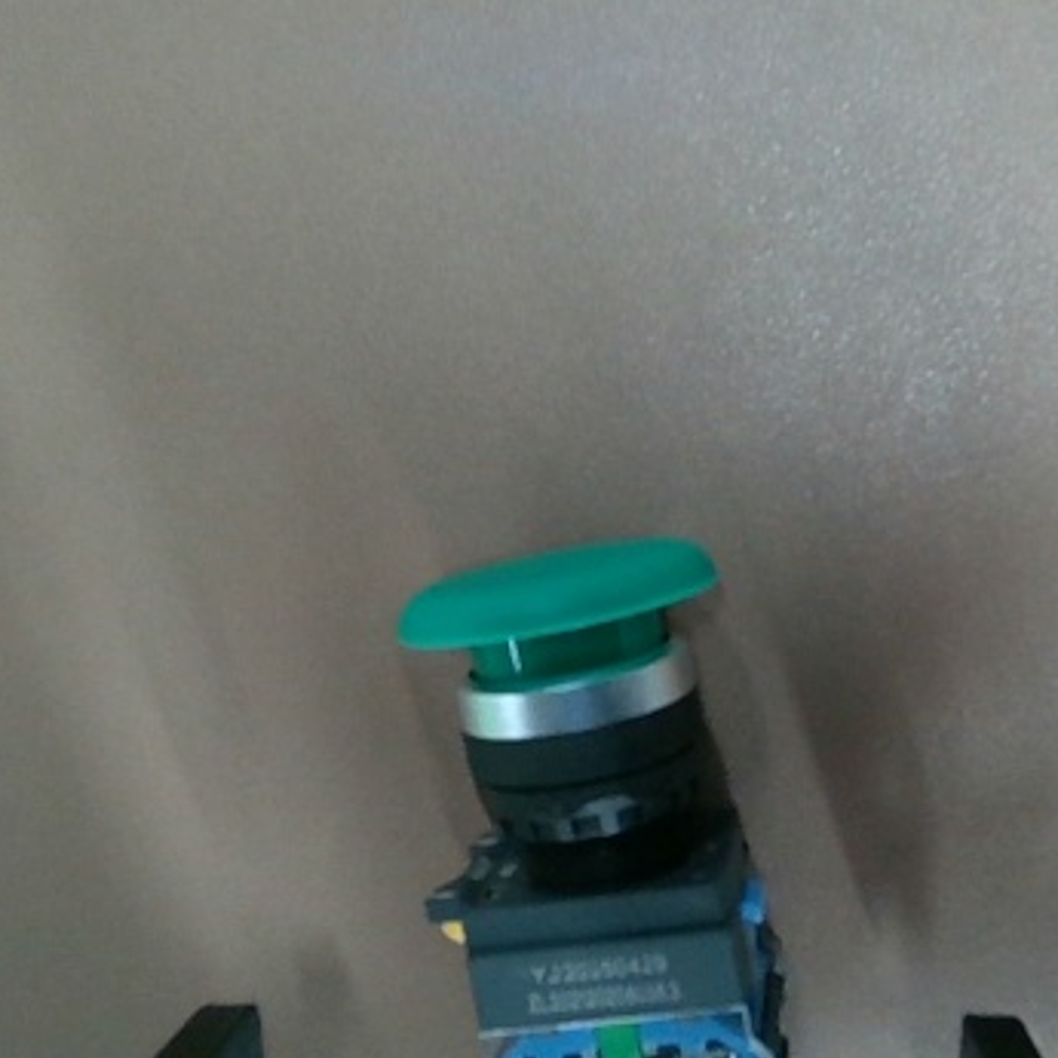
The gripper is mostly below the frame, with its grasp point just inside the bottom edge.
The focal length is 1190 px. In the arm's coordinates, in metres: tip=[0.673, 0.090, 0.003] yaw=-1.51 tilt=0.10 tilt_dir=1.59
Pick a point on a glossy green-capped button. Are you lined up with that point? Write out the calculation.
Glossy green-capped button: at (581, 608)
Spot straight below the gripper: (622, 1043)
Offset right in the image: about 0.002 m
Offset up in the image: about 0.064 m
Image right, in the arm's axes = (cos(yaw), sin(yaw)) = (cos(-1.51), sin(-1.51)) = (0.061, -0.998)
Image up, in the arm's axes = (-sin(yaw), cos(yaw)) = (0.998, 0.061)
Move = offset right * image right + offset up * image up = 0.002 * (0.061, -0.998) + 0.064 * (0.998, 0.061) = (0.064, 0.002) m
Target = tip + move = (0.673, 0.090) + (0.064, 0.002) = (0.737, 0.092) m
Distance to move = sqrt(0.064^2 + 0.002^2) = 0.064 m
Lined up (within 0.02 m)? 0.064 >= 0.02, so no
